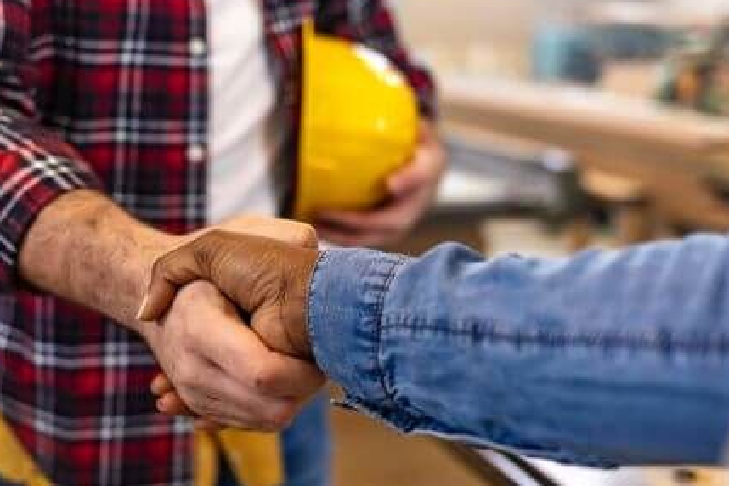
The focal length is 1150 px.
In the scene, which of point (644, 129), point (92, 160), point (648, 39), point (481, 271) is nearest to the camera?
point (481, 271)

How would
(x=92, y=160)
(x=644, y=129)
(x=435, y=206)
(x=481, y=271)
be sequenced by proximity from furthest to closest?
(x=644, y=129), (x=435, y=206), (x=92, y=160), (x=481, y=271)

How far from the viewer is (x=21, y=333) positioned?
0.83 m

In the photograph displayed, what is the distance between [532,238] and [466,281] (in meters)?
1.50

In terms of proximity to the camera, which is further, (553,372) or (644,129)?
(644,129)

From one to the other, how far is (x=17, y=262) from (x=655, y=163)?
160cm

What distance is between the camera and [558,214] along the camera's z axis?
6.88 ft

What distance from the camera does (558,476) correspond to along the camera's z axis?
81 cm

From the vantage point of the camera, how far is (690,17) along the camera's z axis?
9.59ft

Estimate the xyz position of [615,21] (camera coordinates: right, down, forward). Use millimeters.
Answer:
(678, -598, 3097)

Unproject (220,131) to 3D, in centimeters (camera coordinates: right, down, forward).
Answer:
(-11, -8, 86)

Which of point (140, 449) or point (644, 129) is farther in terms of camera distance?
point (644, 129)

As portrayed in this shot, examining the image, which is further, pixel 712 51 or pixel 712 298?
pixel 712 51

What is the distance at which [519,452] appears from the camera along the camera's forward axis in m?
0.45

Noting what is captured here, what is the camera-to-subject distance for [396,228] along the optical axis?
3.15ft

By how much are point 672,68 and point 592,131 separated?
0.65 ft

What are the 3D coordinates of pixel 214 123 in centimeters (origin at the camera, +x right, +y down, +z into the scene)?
(-11, -9, 85)

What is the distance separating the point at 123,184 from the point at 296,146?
0.15 m

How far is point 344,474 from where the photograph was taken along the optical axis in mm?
1928

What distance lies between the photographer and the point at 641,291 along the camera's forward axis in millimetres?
396

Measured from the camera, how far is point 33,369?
2.71 ft

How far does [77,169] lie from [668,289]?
421 millimetres

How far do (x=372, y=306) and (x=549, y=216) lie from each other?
159cm
